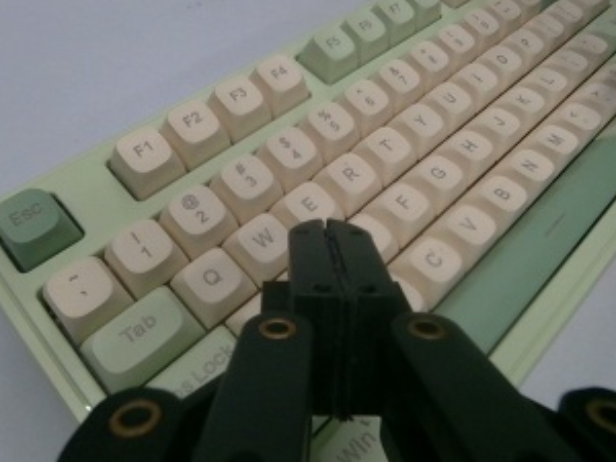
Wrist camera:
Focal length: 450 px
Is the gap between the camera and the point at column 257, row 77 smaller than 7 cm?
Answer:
no
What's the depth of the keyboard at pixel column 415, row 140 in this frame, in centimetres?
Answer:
16 cm
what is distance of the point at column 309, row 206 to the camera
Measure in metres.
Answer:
0.14 m
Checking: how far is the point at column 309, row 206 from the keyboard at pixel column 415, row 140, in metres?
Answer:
0.05 m
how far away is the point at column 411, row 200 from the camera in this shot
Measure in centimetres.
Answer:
14 cm
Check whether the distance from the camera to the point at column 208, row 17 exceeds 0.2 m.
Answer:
yes
